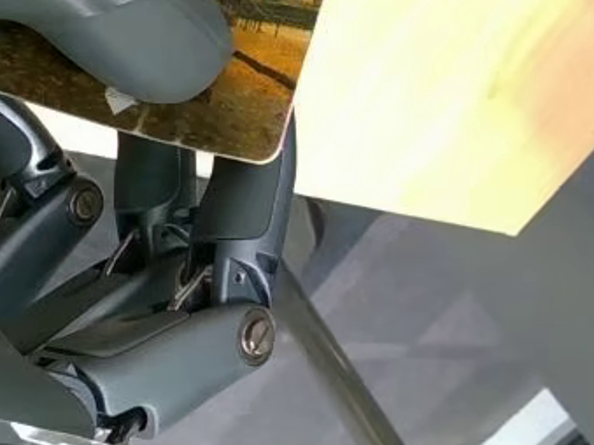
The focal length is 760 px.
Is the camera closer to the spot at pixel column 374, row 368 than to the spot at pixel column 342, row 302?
no
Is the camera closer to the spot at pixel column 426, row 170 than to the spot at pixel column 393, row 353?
yes
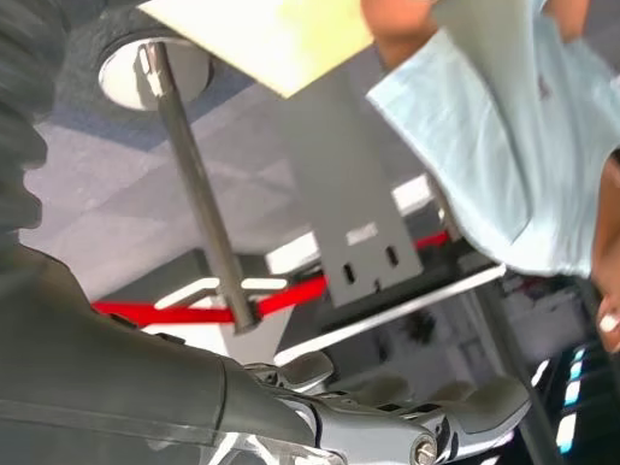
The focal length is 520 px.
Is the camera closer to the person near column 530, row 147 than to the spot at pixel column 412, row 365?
yes
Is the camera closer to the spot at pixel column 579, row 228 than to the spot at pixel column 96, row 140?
yes
